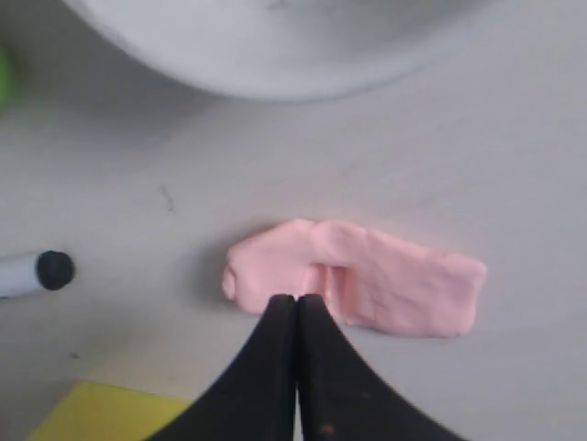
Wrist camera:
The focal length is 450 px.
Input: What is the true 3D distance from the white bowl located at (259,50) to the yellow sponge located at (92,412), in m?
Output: 0.159
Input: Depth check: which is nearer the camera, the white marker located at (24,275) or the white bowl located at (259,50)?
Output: white bowl
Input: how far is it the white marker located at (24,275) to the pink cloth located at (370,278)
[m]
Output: 0.129
